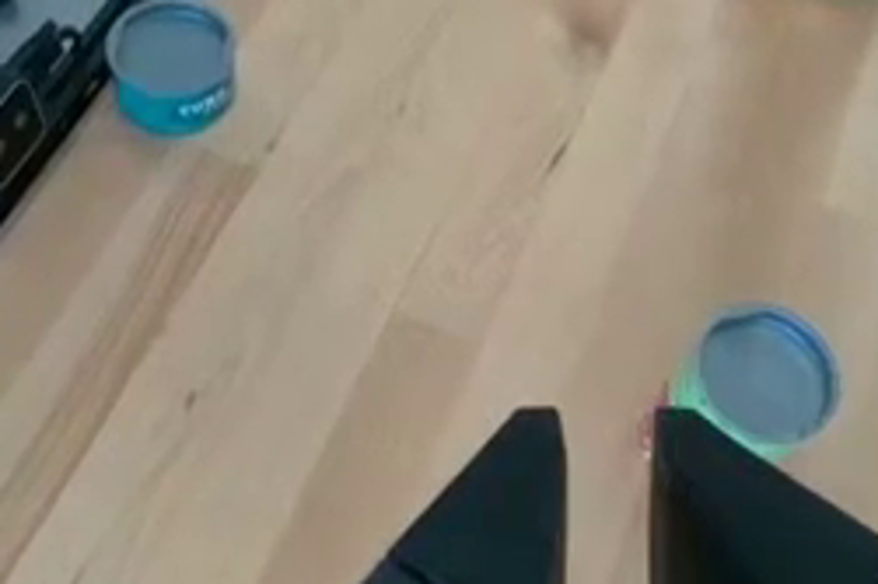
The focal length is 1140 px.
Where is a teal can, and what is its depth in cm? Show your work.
Location: (169, 50)
Opposite edges: (110, 66), (232, 66)
Span in the image = 232 − 110 = 122 px
Real span ≈ 6.1 cm
Distance = focal length × real span ÷ span in the image = 1140 × 6.1 ÷ 122 = 57.0 cm
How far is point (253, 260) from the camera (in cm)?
56.1
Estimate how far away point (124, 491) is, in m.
0.50
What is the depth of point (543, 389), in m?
0.55
